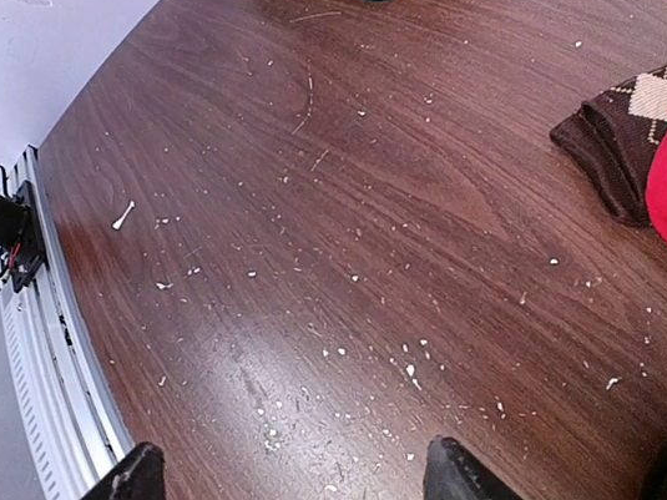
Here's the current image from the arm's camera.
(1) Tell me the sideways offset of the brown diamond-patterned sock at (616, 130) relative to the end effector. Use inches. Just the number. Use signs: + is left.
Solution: -6.5
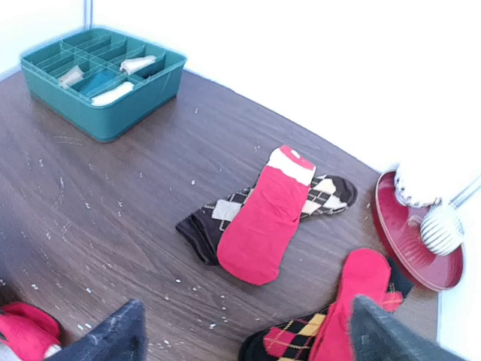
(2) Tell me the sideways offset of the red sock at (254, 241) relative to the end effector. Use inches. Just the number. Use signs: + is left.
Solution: -0.5
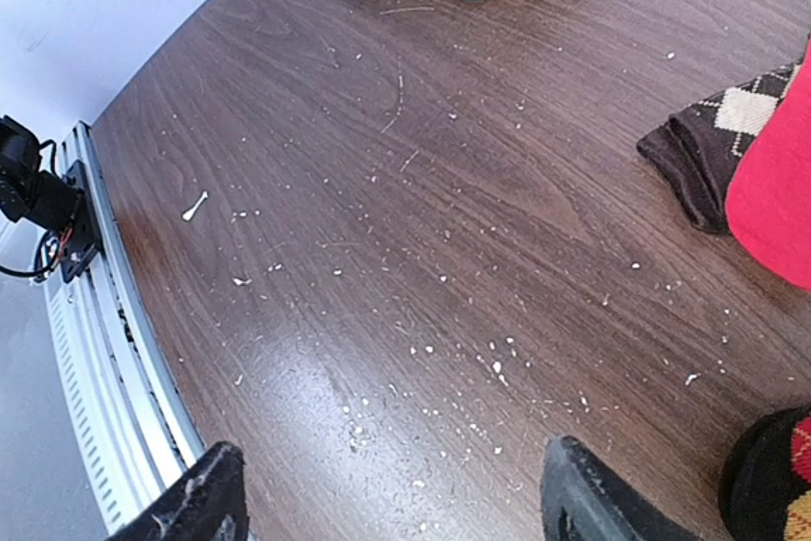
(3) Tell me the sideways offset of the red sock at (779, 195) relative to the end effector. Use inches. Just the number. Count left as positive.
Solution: -7.9
